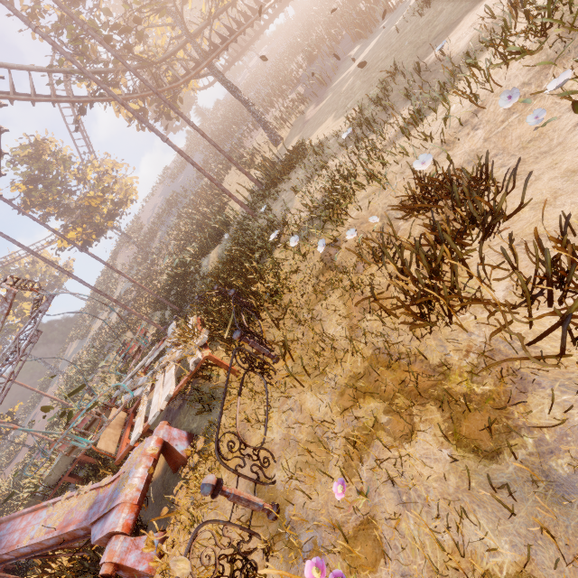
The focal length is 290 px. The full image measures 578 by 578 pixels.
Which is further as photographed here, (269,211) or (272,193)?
(272,193)

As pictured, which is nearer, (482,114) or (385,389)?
(385,389)

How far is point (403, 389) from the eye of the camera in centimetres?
241

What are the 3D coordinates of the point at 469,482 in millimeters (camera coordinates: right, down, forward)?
(1003, 1078, 1608)

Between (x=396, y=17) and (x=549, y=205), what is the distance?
1774cm

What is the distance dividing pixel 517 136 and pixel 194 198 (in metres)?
34.7

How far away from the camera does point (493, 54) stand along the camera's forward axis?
4277 millimetres

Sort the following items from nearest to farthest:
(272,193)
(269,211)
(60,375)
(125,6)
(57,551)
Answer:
(57,551)
(269,211)
(272,193)
(125,6)
(60,375)

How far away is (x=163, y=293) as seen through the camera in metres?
19.0

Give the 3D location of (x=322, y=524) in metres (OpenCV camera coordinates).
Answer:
(0.25, 1.72, 2.12)

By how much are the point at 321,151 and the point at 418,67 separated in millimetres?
3257

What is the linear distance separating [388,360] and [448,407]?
612 millimetres

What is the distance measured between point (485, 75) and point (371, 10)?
23031 millimetres

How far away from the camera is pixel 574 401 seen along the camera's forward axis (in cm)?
156

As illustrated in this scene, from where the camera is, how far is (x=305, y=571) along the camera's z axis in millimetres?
1735

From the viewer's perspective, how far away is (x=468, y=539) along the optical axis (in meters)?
1.55

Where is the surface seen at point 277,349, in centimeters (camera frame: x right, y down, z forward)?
(-18, 96, 463)

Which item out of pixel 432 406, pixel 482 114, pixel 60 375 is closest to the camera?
pixel 432 406

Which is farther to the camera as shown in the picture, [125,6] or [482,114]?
[125,6]

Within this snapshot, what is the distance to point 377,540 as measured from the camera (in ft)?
5.97

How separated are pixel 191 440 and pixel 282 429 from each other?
2480mm

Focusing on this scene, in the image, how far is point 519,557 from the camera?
1.38 metres

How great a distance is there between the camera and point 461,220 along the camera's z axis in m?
3.12
